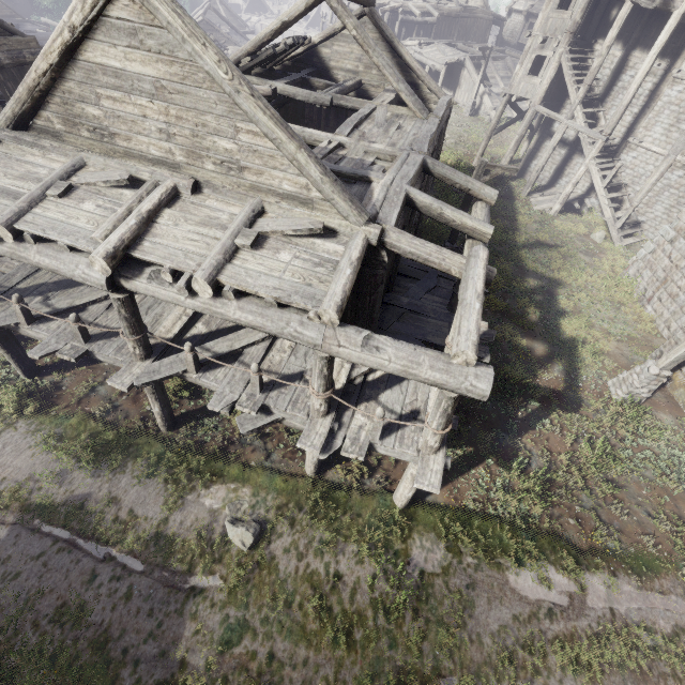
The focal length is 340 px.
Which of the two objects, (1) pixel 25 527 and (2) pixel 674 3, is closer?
(1) pixel 25 527

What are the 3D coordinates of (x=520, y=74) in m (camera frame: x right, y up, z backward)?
(10.67, 16.05, -20.50)

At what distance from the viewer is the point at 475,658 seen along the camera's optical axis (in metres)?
6.95

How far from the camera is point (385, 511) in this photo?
8695 millimetres

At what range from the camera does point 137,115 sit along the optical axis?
22.0 feet

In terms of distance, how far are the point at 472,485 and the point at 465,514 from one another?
3.23 ft

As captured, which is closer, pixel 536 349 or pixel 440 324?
pixel 440 324

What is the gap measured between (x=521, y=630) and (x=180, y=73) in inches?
501

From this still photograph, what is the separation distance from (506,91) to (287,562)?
88.9 ft

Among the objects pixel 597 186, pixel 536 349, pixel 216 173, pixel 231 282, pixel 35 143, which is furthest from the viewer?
pixel 597 186

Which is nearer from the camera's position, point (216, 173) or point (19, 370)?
point (216, 173)

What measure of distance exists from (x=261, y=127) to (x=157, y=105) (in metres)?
2.17

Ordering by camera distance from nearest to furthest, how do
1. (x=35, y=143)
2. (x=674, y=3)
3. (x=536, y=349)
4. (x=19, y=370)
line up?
(x=35, y=143), (x=19, y=370), (x=536, y=349), (x=674, y=3)

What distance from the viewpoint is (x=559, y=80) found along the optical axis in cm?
1964

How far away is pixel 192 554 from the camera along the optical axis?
7.70 meters

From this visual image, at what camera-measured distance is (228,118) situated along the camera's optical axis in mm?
6184

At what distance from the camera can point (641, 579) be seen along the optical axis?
26.5ft

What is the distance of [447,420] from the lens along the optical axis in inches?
252

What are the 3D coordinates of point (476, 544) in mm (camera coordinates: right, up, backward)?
(3278, -4924, -8359)

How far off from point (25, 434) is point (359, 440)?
8.89 meters

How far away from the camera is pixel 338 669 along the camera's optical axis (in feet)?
21.9

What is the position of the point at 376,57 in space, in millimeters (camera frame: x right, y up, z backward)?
(1202, 10169, -12211)

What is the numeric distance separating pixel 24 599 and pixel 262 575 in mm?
4695
